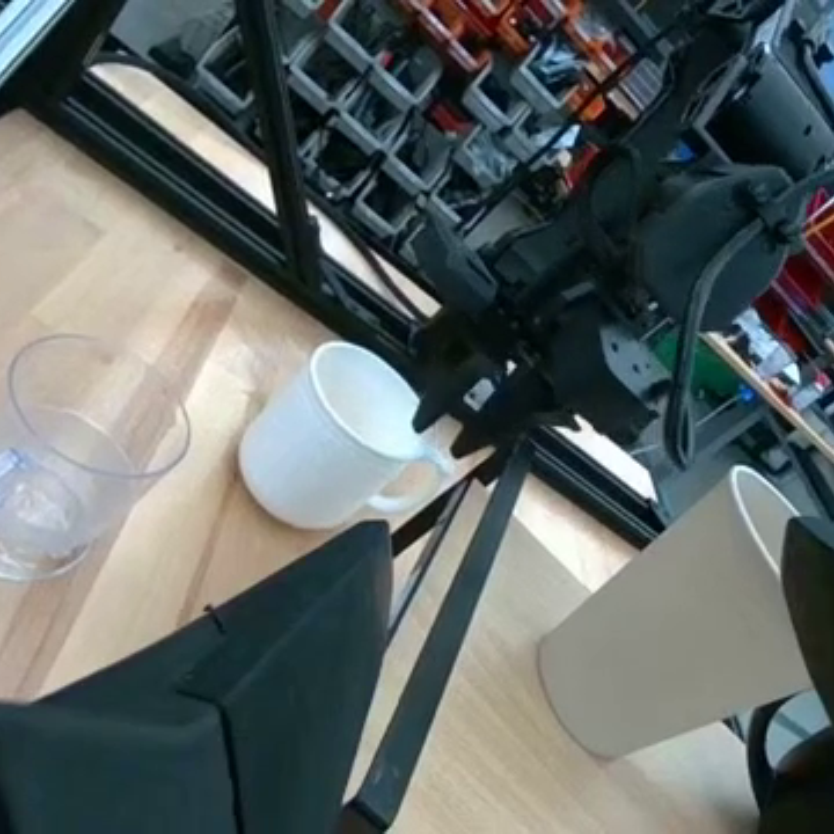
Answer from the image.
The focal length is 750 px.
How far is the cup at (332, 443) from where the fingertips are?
Approximately 33.2 centimeters
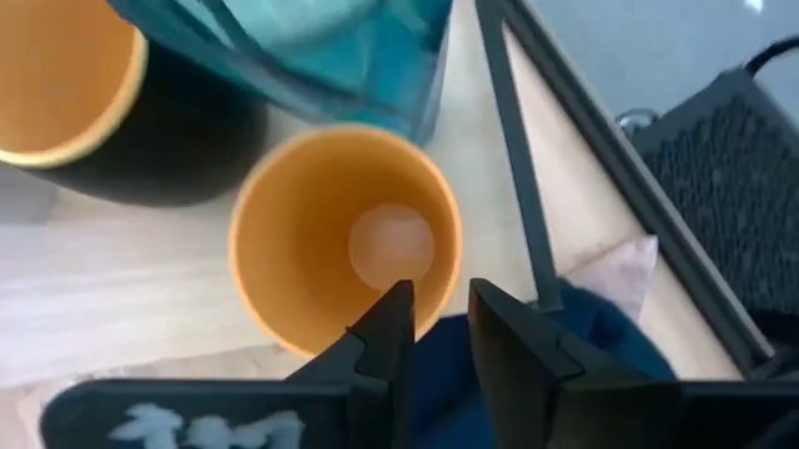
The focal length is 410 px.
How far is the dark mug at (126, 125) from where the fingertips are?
Approximately 13.0 centimeters
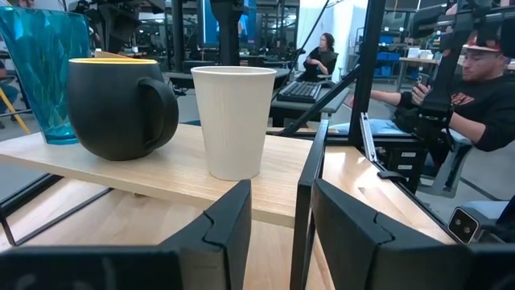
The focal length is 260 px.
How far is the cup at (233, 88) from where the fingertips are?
Approximately 13.3 centimeters
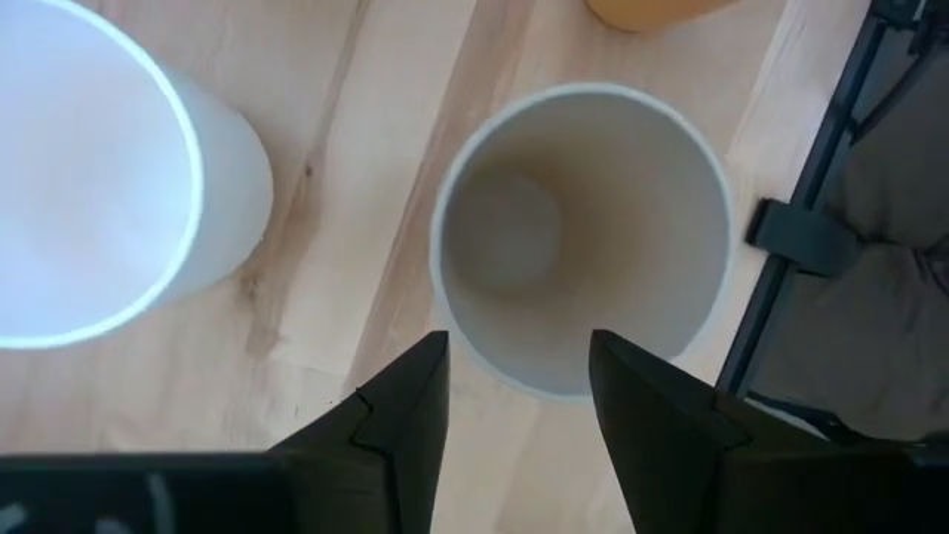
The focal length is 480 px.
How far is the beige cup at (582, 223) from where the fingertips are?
Approximately 11.2 centimeters
